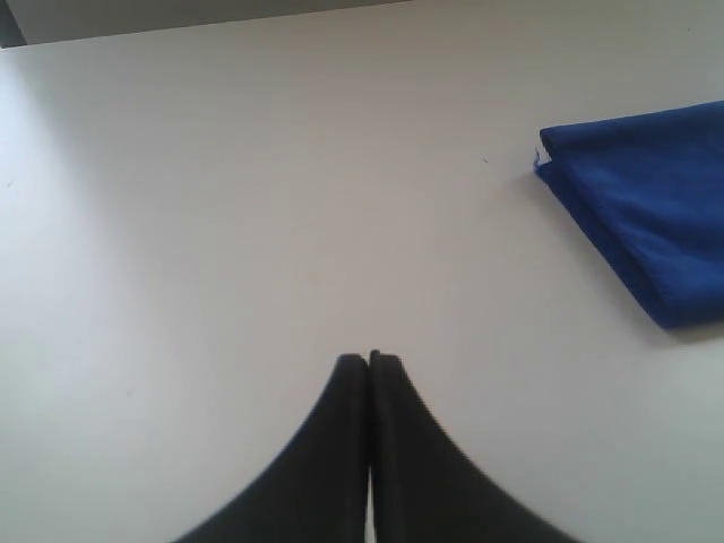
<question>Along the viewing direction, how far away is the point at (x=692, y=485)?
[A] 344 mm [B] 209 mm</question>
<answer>B</answer>
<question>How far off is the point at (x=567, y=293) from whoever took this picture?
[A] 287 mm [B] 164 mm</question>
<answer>A</answer>
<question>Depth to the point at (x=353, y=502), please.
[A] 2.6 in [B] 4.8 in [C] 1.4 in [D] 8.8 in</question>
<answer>A</answer>
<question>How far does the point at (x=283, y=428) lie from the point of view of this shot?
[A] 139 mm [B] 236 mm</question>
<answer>B</answer>
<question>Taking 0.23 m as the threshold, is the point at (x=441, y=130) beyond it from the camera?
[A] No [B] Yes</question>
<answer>B</answer>
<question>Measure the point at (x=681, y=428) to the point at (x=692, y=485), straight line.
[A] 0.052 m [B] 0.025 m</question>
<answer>B</answer>
